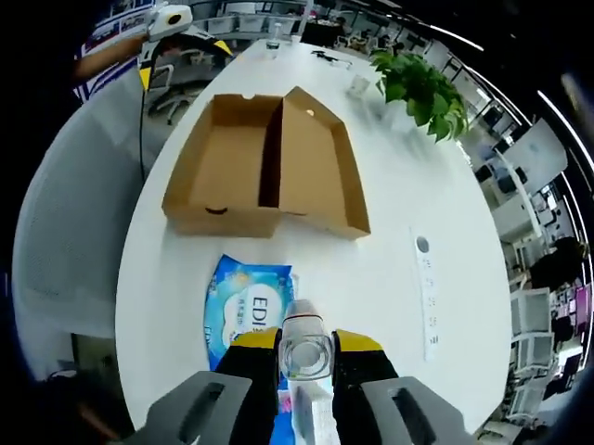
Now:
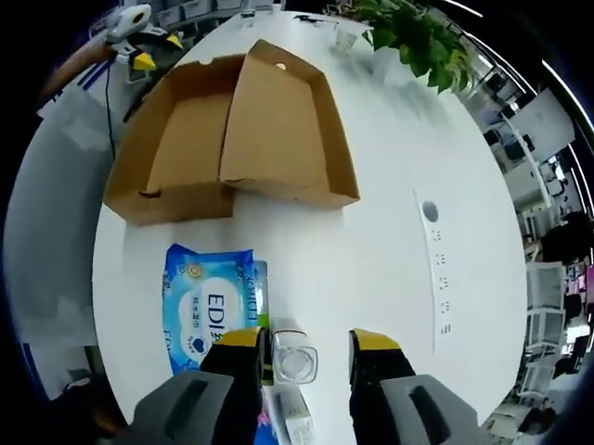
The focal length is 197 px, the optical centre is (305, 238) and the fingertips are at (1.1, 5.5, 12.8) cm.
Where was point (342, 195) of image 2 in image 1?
[357, 229]
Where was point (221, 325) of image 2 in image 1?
[263, 322]
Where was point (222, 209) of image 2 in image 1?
[268, 230]
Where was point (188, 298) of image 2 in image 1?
[235, 299]
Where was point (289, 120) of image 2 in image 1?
[318, 163]
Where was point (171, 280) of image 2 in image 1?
[217, 284]
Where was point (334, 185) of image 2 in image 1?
[351, 221]
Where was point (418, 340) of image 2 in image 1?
[408, 348]
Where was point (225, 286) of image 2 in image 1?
[268, 291]
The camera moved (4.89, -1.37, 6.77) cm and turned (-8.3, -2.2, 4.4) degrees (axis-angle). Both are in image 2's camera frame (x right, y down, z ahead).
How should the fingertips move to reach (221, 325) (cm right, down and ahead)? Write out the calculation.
In image 1: (263, 322)
Lens distortion: too large to triangulate
Depth ~ 17.4 cm
Right of the camera ~ -8.7 cm
Down from the camera ~ 9.0 cm
Offset = (right, down, depth) - fingertips = (-8.7, 9.0, 17.4) - (1.1, 5.5, 12.8) = (-9.8, 3.5, 4.6) cm
Is that point where the fingertips would close? no
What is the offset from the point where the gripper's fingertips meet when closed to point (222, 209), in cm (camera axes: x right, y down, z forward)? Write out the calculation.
In image 1: (268, 230)
Lens distortion: too large to triangulate
Depth ~ 20.9 cm
Right of the camera ~ -9.6 cm
Down from the camera ~ -3.4 cm
Offset = (right, down, depth) - fingertips = (-9.6, -3.4, 20.9) - (1.1, 5.5, 12.8) = (-10.7, -8.9, 8.1) cm
Is that point where the fingertips would close? no
